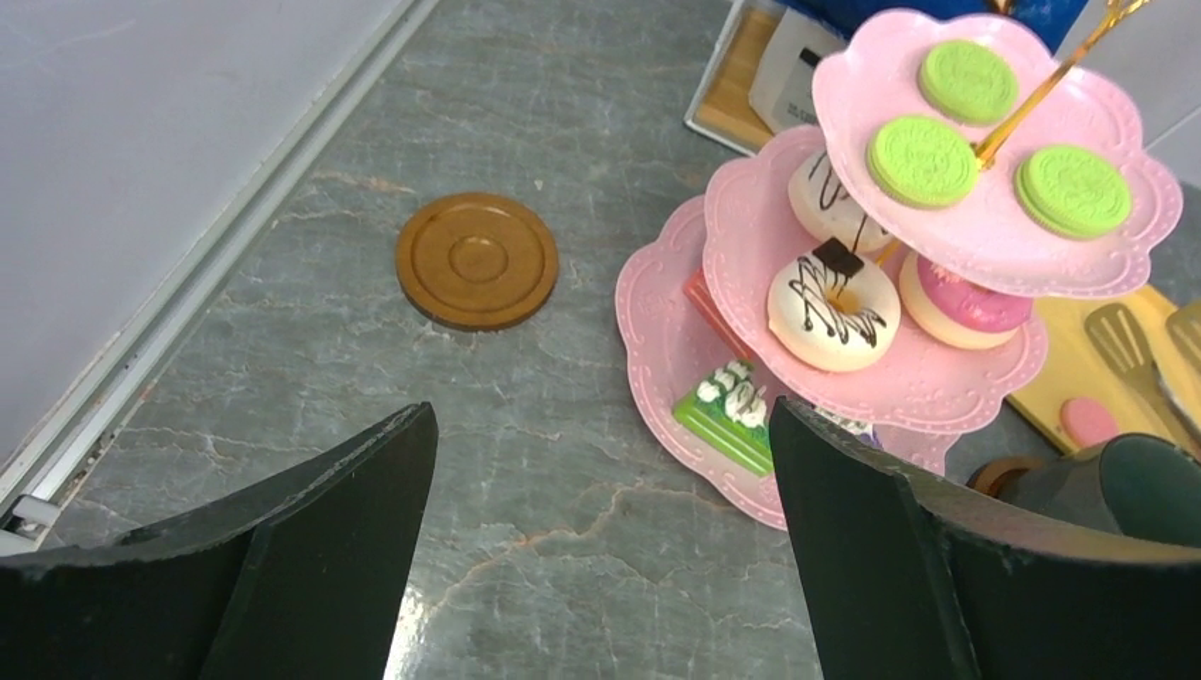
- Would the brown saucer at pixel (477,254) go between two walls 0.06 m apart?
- no
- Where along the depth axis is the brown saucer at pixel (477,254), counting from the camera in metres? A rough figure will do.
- 0.42 m
